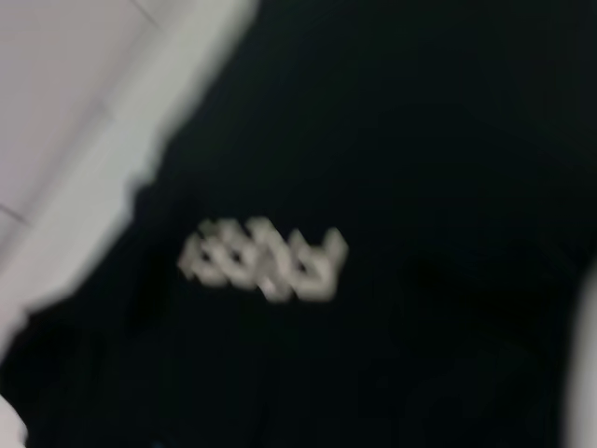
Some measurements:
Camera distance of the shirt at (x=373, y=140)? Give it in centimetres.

Around 41.9 centimetres.

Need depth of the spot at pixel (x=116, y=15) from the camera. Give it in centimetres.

I'd estimate 89.9 centimetres.

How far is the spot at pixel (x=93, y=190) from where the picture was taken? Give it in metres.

I'd estimate 0.687 metres.

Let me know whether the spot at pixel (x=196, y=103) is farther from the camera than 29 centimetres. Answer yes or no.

yes

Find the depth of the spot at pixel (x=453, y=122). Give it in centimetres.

It's about 37.8 centimetres away.

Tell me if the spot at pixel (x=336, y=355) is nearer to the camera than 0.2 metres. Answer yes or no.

no

